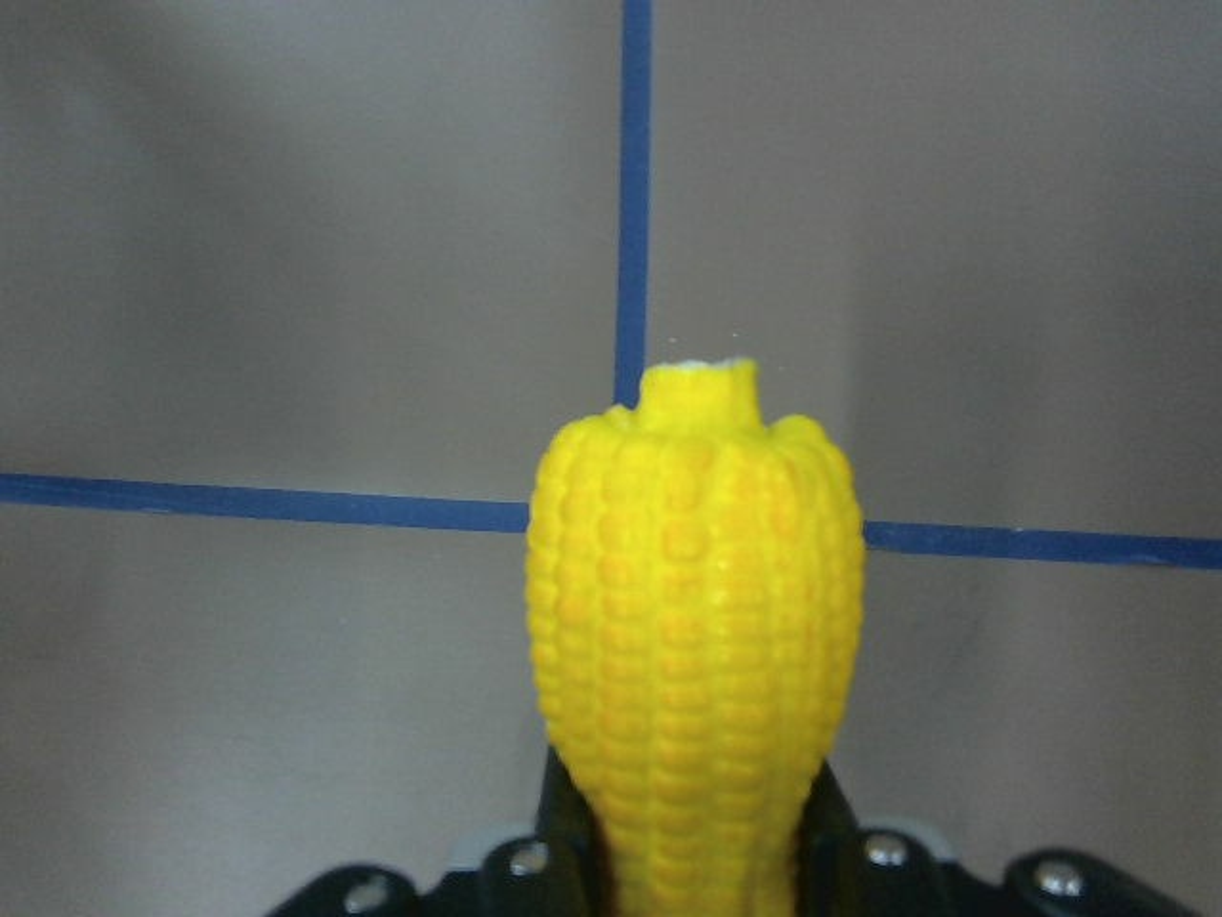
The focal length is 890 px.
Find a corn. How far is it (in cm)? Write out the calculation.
Position in the image: (697, 553)
Opposite edges: (531, 639), (856, 639)
Size in pixels = 856 - 531 = 325 px
Real size ~ 4.7 cm
Depth = focal length * real size / size in pixels = 890 * 4.7 / 325 = 12.9 cm
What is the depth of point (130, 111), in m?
0.314
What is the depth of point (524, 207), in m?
0.307
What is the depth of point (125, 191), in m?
0.312
